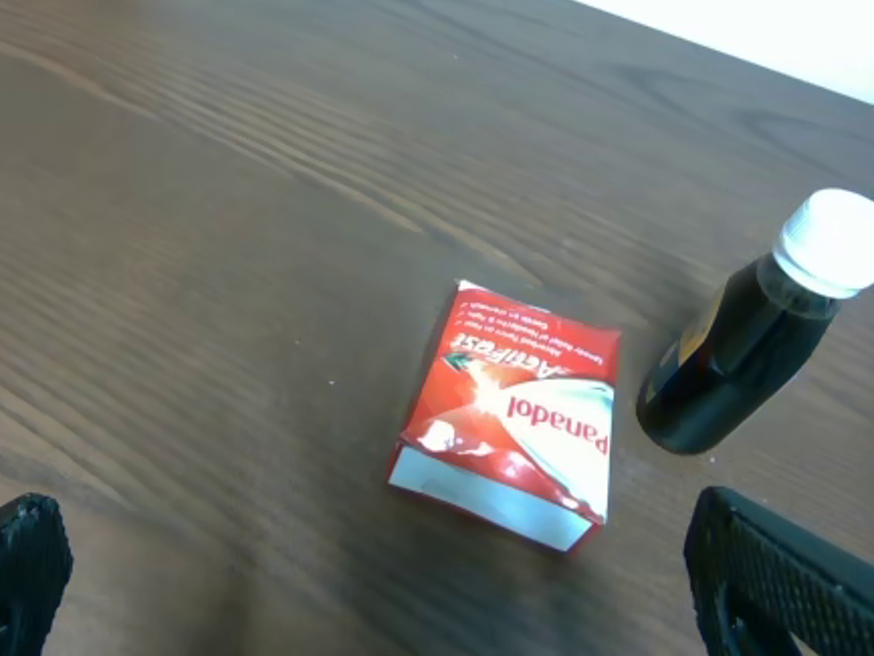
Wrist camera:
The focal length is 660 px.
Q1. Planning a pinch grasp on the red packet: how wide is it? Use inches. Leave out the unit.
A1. 2.6

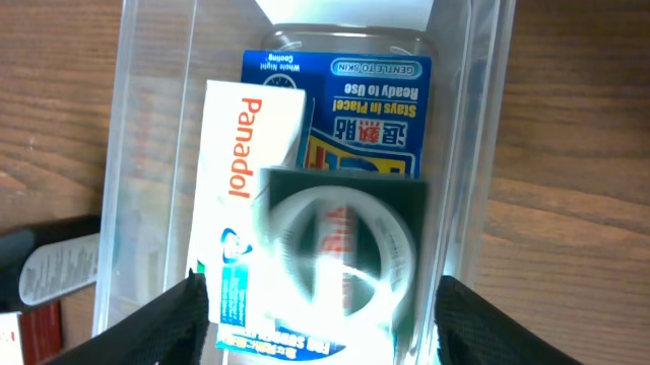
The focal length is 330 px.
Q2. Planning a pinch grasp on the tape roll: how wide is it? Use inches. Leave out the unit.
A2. 2.4

